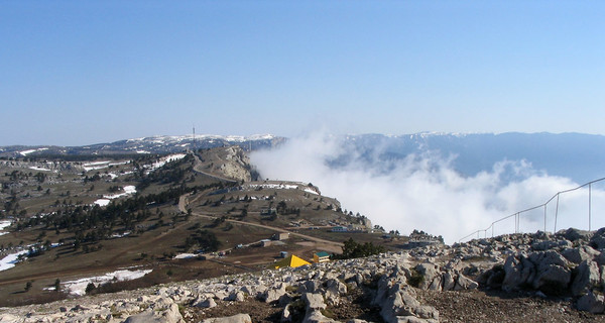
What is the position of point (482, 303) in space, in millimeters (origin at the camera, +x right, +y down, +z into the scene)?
(5515, 4341, 12055)

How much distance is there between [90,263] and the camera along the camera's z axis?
61406mm

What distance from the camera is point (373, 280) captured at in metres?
14.3

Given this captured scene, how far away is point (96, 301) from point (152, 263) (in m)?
40.0

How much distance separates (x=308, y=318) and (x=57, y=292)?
41681mm

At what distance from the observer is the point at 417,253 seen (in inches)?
949

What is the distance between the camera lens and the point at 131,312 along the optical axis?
39.9 ft

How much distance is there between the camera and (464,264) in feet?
53.8

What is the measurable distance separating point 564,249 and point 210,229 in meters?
69.7

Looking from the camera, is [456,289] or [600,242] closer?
[456,289]

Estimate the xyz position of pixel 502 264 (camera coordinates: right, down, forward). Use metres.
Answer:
(7.40, 3.82, 14.54)

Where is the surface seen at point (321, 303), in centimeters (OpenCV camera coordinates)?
(54, 412, 1145)

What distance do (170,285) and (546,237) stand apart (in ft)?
75.3

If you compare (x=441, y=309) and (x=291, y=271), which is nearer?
(x=441, y=309)

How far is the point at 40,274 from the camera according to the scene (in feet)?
186

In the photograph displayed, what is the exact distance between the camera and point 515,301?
1216 centimetres

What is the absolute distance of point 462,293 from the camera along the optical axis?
13.1 metres

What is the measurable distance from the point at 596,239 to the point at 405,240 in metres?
59.7

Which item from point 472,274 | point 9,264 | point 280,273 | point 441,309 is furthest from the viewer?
point 9,264

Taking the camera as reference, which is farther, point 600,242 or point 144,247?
point 144,247

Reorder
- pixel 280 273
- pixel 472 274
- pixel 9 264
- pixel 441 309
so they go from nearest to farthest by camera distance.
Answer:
1. pixel 441 309
2. pixel 472 274
3. pixel 280 273
4. pixel 9 264

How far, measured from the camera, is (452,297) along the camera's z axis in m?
12.6

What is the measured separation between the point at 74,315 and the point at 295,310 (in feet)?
22.9
